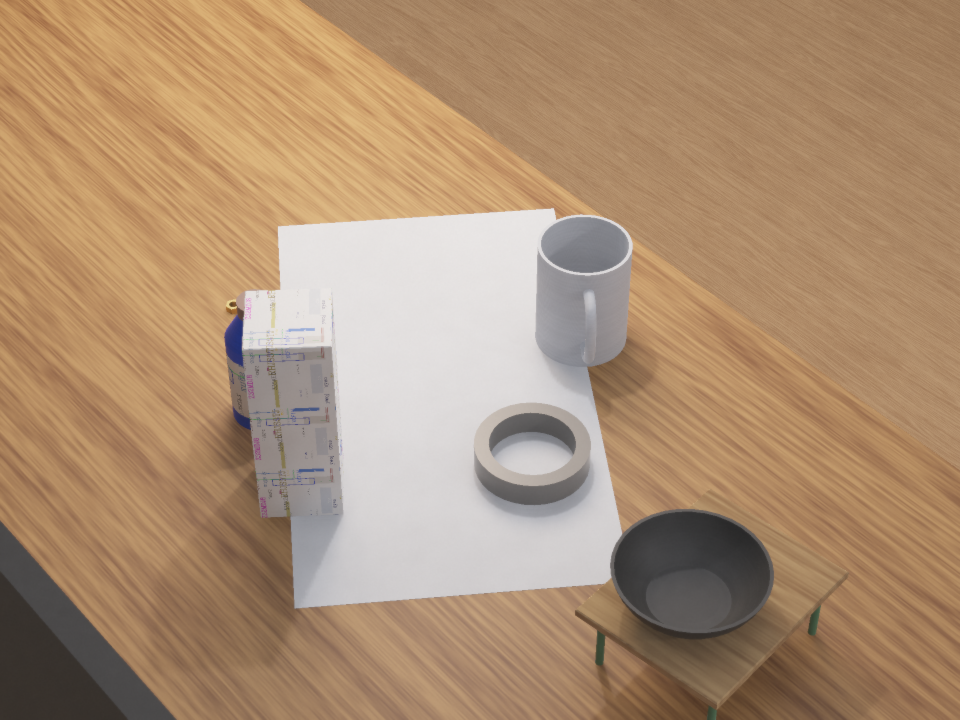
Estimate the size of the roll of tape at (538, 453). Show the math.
Physical span ~ 10.0 cm
Edge pixels: (474, 453), (590, 453)
Apparent span = 590 - 474 = 116 px
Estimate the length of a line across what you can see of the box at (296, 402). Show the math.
Physical span ~ 7.4 cm
Edge pixels: (248, 406), (339, 399)
Apparent span = sqrt((339 - 248)**2 + (406 - 399)**2) = 91 px
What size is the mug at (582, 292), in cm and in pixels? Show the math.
Physical span ~ 13.9 cm
Edge pixels: (581, 366), (585, 215)
Apparent span = sqrt((585 - 581)**2 + (366 - 215)**2) = 151 px
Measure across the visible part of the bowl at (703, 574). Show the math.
Physical span ~ 12.3 cm
Edge pixels: (611, 574), (773, 574)
Apparent span = 773 - 611 = 162 px
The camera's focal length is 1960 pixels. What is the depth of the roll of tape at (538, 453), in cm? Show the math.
Distance = focal length * physical span / apparent span = 1960 * 10.0 / 116 = 169.0 cm
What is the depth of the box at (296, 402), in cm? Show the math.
Distance = focal length * physical span / apparent span = 1960 * 7.4 / 91 = 159.4 cm
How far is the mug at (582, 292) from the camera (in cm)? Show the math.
Distance = focal length * physical span / apparent span = 1960 * 13.9 / 151 = 180.4 cm
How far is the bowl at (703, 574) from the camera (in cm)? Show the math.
Distance = focal length * physical span / apparent span = 1960 * 12.3 / 162 = 148.8 cm
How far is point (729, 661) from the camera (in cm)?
146.9
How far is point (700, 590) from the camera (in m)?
1.51
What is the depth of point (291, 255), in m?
1.93
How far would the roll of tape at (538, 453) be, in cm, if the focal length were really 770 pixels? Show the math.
Distance = focal length * physical span / apparent span = 770 * 10.0 / 116 = 66.4 cm
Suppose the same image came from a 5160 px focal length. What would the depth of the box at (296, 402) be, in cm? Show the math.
Distance = focal length * physical span / apparent span = 5160 * 7.4 / 91 = 419.6 cm
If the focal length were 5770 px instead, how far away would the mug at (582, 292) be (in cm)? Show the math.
Distance = focal length * physical span / apparent span = 5770 * 13.9 / 151 = 531.1 cm
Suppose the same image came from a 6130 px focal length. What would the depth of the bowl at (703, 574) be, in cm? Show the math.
Distance = focal length * physical span / apparent span = 6130 * 12.3 / 162 = 465.4 cm
